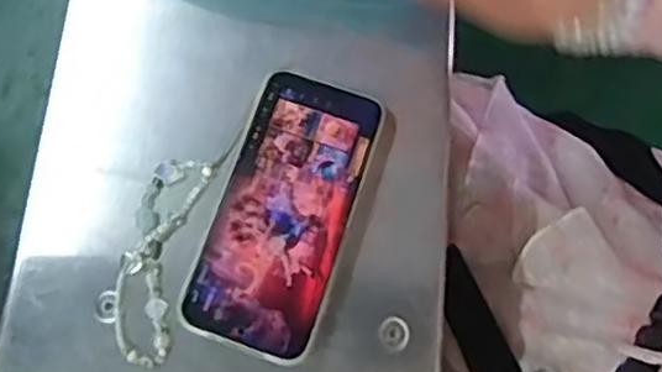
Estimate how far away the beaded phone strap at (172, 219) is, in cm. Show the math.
Opposite edges: (246, 120), (162, 365)
Physical span ≈ 14.5 cm
Apparent span = √((246 − 162)² + (365 − 120)²) = 259 px
Focal length ≈ 760 px
Distance = focal length × physical span / apparent span = 760 × 14.5 / 259 = 42.5 cm
